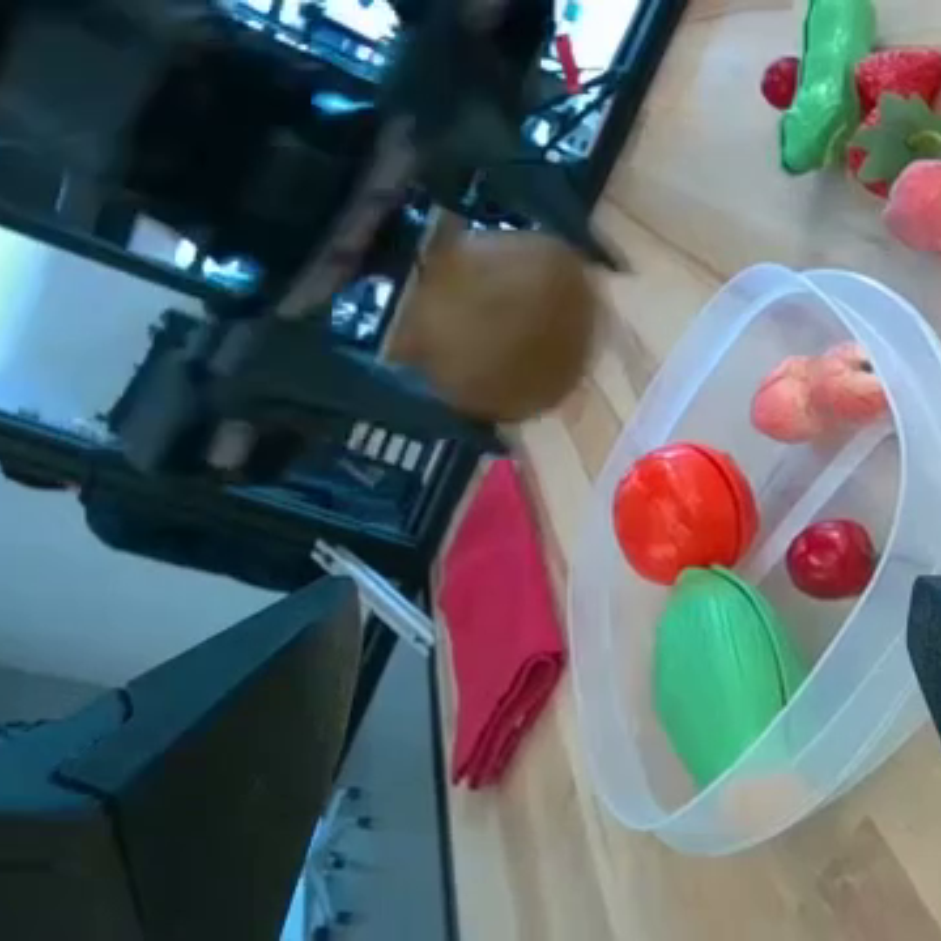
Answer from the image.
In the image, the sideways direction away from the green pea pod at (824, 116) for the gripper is left.
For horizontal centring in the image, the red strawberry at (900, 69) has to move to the left.
